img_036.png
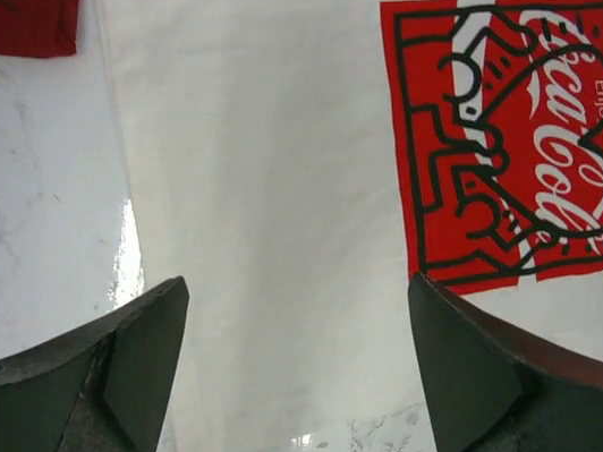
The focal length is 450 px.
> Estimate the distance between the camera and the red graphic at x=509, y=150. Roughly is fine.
approximately 41 centimetres
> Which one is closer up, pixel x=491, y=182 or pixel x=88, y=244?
pixel x=88, y=244
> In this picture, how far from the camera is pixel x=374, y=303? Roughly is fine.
approximately 41 centimetres
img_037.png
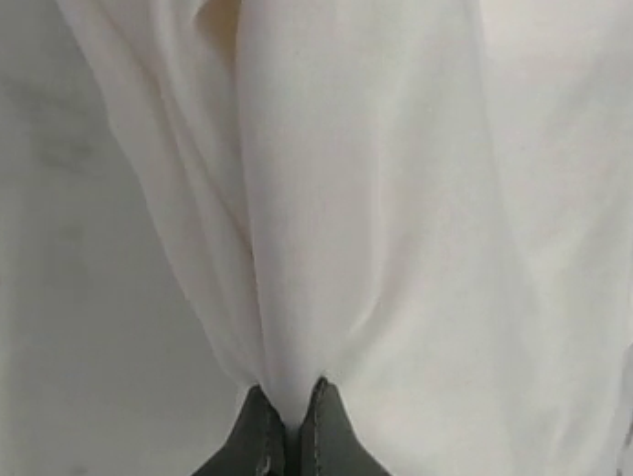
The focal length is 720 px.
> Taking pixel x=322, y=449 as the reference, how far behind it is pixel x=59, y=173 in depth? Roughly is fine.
approximately 8 centimetres
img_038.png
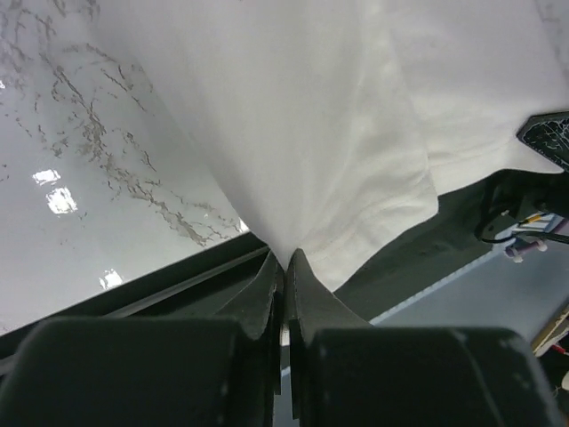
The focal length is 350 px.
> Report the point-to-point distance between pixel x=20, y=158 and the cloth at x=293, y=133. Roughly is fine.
approximately 12 centimetres
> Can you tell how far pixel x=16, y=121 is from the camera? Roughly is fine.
approximately 13 centimetres
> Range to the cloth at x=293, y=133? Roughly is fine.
approximately 17 centimetres
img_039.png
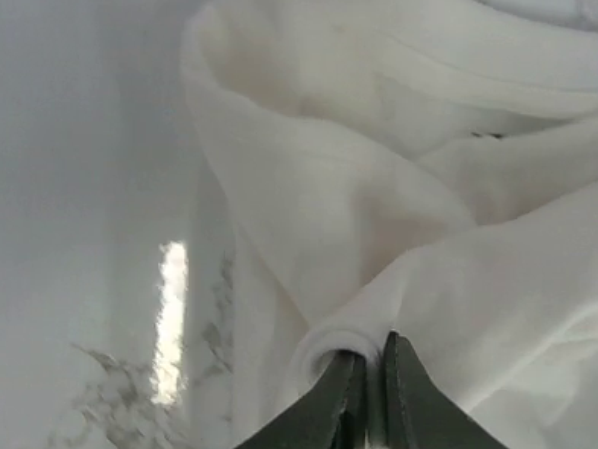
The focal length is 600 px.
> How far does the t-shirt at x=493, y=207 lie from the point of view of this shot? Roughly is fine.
approximately 21 centimetres
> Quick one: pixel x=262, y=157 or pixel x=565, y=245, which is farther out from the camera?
pixel x=565, y=245
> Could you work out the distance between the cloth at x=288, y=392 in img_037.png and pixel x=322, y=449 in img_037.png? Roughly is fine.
approximately 3 centimetres
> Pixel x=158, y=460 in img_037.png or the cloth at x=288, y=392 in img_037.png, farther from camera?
pixel x=158, y=460 in img_037.png
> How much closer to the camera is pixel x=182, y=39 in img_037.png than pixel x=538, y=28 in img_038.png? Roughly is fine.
7 centimetres
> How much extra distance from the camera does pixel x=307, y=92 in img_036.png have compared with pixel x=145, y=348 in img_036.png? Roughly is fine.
approximately 27 centimetres
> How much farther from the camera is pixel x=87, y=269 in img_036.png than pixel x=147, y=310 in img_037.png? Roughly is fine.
15 centimetres
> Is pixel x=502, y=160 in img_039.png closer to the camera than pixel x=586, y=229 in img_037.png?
yes
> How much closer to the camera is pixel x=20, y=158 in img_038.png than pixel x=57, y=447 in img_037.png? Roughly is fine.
6 centimetres
